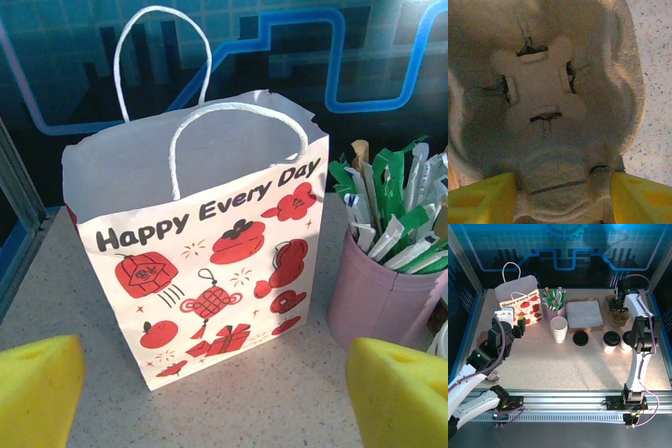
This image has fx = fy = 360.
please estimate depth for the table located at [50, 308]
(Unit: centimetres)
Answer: 50.4 cm, roughly.
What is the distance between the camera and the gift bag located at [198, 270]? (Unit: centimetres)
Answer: It's about 32.2 cm away.
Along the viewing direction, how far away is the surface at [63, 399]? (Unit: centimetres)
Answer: Somewhere near 8.2 cm.
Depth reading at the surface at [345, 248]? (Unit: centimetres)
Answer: It's 37.5 cm away.
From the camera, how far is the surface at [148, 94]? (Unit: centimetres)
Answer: 56.2 cm, roughly.
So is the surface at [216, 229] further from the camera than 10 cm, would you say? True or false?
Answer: True.
